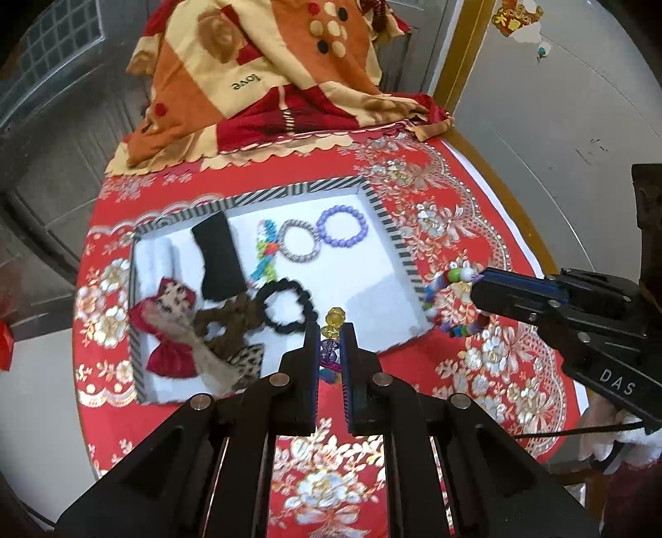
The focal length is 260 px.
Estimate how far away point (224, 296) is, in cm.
25.9
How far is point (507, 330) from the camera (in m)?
0.291
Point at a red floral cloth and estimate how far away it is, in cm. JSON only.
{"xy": [327, 488], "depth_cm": 19.2}
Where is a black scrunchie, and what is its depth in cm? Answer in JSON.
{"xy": [284, 284], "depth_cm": 27.9}
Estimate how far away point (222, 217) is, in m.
0.286
